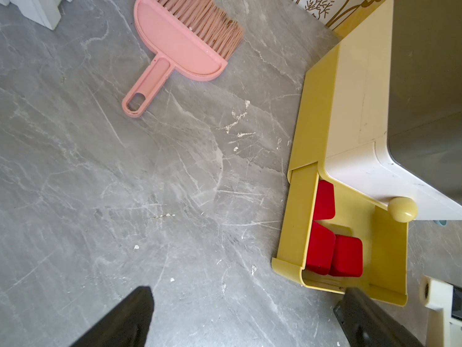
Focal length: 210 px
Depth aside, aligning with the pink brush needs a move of 72 millimeters left and 128 millimeters up.
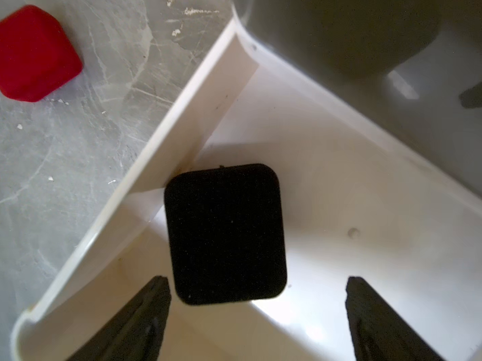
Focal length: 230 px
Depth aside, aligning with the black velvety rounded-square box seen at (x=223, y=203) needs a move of 14 millimeters left and 24 millimeters up.
